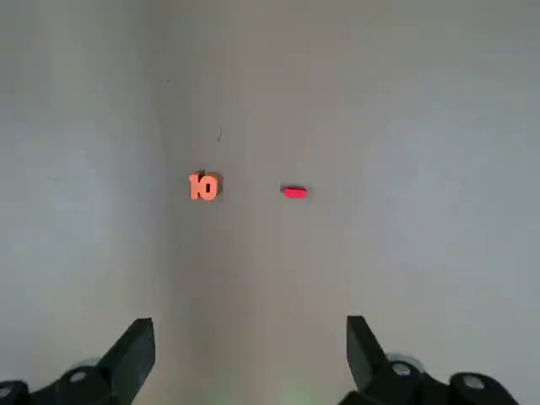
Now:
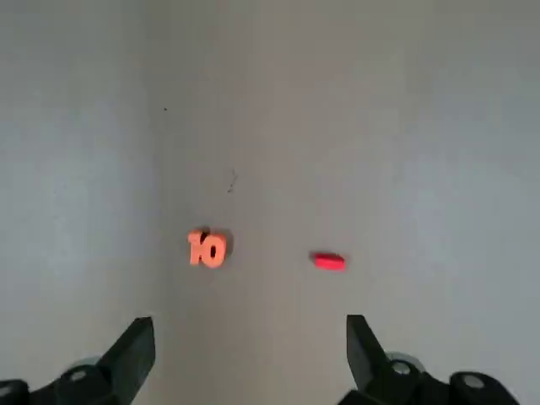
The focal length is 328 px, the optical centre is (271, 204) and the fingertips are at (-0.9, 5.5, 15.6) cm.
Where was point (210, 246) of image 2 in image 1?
[205, 183]
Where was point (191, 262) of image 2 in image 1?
[191, 197]
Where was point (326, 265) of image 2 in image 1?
[293, 194]
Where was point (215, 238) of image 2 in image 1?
[209, 177]
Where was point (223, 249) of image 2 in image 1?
[215, 185]
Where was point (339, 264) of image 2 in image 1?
[303, 193]
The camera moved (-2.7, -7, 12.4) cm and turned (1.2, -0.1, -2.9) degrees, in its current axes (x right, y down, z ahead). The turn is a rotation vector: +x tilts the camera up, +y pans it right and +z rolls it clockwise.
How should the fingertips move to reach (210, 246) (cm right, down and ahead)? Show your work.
In image 1: (205, 183)
Lens distortion: small
Without the rotation = (205, 183) rotated by (-1.2, 0.1, 2.9) degrees = (207, 187)
Disparity in y = 187 - 246 = -59 px
Pixels from centre = 187 - 204 = -17 px
Depth = (focal length * move down - pixels from centre * move ahead) / disparity = (328 * (-7) - (-17) * 12.4) / (-59) = (-2296 - (-210.8)) / (-59) = -2085.2 / (-59) = 35.3 cm
Right of the camera = (x - centre x) * depth / focal length = (210 - 271) * 35.3 / 328 = -6.6 cm
Down from the camera = (y - centre y) * depth / focal length = (246 - 204) * 35.3 / 328 = 4.5 cm
Offset = (right, down, depth) - fingertips = (-6.6, 4.5, 35.3) - (-0.9, 5.5, 15.6) = (-5.7, -1.0, 19.7) cm
Is that point where the fingertips would close? no
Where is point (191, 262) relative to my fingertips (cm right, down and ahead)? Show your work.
In image 1: (191, 197)
Lens distortion: small
Without the rotation = (191, 197) rotated by (-1.2, 0.1, 2.9) degrees = (192, 200)
Disparity in y = 200 - 262 = -62 px
Pixels from centre = 200 - 204 = -4 px
Depth = (focal length * move down - pixels from centre * move ahead) / disparity = (328 * (-7) - (-4) * 12.4) / (-62) = (-2296 - (-49.6)) / (-62) = -2246.4 / (-62) = 36.2 cm
Right of the camera = (x - centre x) * depth / focal length = (191 - 271) * 36.2 / 328 = -8.8 cm
Down from the camera = (y - centre y) * depth / focal length = (262 - 204) * 36.2 / 328 = 6.4 cm
Offset = (right, down, depth) - fingertips = (-8.8, 6.4, 36.2) - (-0.9, 5.5, 15.6) = (-7.9, 0.9, 20.6) cm
Is that point where the fingertips would close? no
